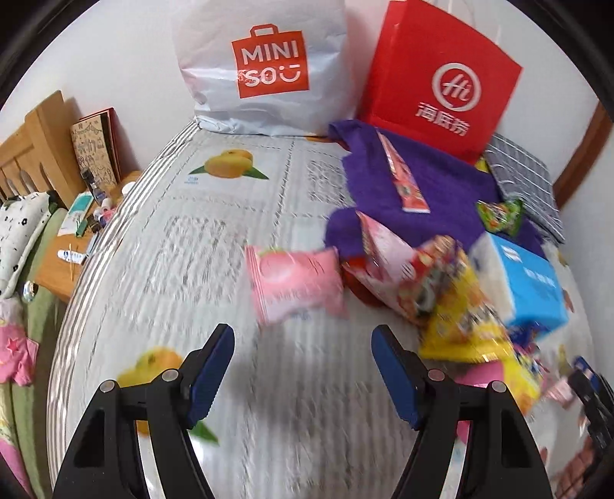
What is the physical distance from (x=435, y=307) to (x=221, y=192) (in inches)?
8.54

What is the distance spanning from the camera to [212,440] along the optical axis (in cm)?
10.6

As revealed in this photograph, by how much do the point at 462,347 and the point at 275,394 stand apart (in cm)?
12.7

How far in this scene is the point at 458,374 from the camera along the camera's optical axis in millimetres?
145

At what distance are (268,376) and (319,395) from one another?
35mm

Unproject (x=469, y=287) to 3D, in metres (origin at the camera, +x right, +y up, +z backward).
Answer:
(0.119, -0.014, -0.137)

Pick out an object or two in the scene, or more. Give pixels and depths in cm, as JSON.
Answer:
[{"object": "pink wrapped snack", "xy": [293, 286], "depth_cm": 15.3}]

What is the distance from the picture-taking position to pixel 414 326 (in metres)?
0.169

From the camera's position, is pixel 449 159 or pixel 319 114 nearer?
pixel 319 114

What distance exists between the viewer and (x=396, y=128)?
0.302 metres

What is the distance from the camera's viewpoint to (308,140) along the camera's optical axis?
30.2 centimetres

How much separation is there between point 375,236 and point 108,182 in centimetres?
65.3

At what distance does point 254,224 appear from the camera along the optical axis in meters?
0.201

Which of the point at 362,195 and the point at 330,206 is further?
the point at 330,206

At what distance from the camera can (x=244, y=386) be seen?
130mm

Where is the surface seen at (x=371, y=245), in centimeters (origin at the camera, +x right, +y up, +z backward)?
(4.9, 1.5, -16.2)

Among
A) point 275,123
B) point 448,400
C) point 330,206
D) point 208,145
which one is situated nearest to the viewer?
point 448,400

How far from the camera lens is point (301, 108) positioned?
0.853 ft
